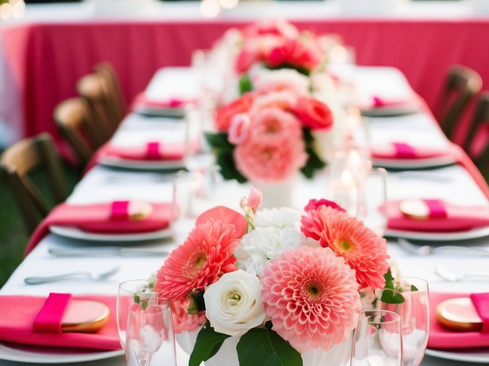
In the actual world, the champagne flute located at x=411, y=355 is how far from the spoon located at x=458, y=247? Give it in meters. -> 0.73m.
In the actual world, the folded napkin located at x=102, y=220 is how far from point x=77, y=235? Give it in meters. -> 0.06m.
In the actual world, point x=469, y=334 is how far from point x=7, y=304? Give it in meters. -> 0.68m.
